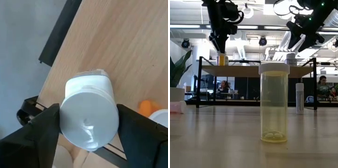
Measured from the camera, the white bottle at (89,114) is 9.2 centimeters away.
